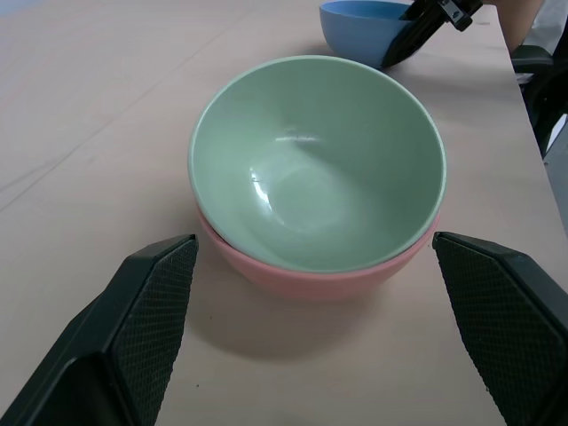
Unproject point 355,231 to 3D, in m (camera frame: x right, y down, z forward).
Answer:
(0.042, 0.010, 0.206)

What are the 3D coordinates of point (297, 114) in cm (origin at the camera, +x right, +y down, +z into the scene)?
(0.9, -6.6, 22.9)

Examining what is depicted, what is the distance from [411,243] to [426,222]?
1.3 cm

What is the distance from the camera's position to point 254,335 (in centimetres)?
18.8

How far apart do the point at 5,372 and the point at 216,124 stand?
17.1 cm

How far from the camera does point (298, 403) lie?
0.16 meters

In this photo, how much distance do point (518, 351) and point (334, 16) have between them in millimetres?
391

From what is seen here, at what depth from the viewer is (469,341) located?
0.271ft

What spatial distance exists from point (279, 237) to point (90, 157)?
197mm

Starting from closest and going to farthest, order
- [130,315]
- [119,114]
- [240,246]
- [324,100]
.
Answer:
1. [130,315]
2. [240,246]
3. [324,100]
4. [119,114]

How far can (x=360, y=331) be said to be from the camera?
184mm

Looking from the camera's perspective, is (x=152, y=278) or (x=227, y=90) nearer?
(x=152, y=278)

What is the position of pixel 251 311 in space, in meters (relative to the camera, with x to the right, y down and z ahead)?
(-0.018, 0.055, 0.199)

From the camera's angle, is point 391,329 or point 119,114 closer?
point 391,329

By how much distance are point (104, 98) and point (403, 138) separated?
325mm

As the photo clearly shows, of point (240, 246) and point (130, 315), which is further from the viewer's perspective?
point (240, 246)

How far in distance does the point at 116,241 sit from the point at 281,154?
0.13 m

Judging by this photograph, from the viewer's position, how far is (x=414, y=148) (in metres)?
0.19

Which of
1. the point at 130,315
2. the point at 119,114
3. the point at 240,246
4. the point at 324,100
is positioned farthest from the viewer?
the point at 119,114

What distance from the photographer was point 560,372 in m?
0.06

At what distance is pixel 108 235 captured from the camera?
23.9 centimetres

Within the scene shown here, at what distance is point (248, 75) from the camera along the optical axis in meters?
0.20

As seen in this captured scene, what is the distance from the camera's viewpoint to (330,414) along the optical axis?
0.16 metres
